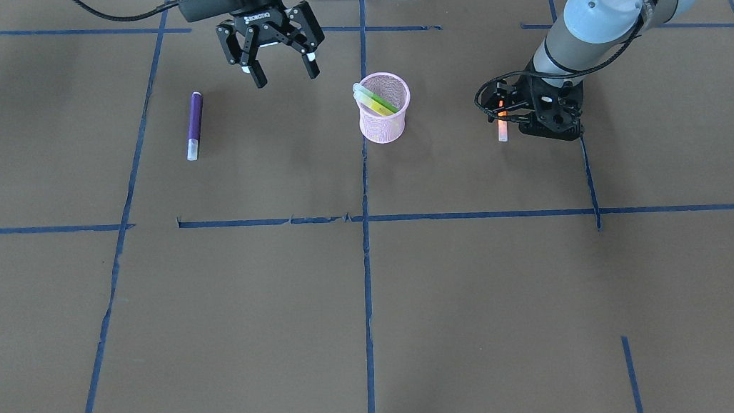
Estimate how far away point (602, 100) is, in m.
0.956
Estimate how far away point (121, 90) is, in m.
0.919
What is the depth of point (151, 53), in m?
0.957
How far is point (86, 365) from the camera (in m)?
0.726
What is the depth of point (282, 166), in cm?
87.0
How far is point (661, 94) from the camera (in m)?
0.964
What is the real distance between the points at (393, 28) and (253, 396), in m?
0.703
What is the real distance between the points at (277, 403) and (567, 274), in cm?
49.4
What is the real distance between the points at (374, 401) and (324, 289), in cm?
18.1
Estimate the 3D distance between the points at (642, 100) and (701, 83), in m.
0.133
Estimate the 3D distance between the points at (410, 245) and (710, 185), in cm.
55.2
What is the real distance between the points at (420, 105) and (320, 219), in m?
0.283
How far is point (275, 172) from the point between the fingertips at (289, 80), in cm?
19.8
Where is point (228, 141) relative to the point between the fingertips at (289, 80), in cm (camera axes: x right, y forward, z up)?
-14.2, 15.1, -8.4
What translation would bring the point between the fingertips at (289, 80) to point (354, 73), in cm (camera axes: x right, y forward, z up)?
7.6, 22.0, 4.9
